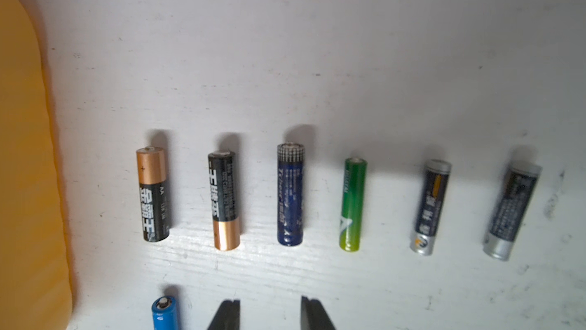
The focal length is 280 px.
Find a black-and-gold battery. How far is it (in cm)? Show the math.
Position in the image: (152, 156)
Edges: (150, 146), (156, 241)
Apparent span = sqrt((156 - 150)**2 + (241 - 146)**2) = 95 px
Actual span ~ 4.8 cm
Depth = focal length * actual span / apparent span = 280 * 4.8 / 95 = 14.1 cm
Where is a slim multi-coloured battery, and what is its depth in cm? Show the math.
Position in the image: (523, 172)
Edges: (492, 256), (527, 162)
Apparent span = sqrt((527 - 492)**2 + (256 - 162)**2) = 100 px
Actual span ~ 4.2 cm
Depth = focal length * actual span / apparent span = 280 * 4.2 / 100 = 11.8 cm
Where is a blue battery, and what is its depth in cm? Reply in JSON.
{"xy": [163, 308], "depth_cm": 16.4}
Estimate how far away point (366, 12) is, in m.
0.121
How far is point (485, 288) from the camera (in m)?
0.137
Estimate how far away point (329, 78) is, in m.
0.130
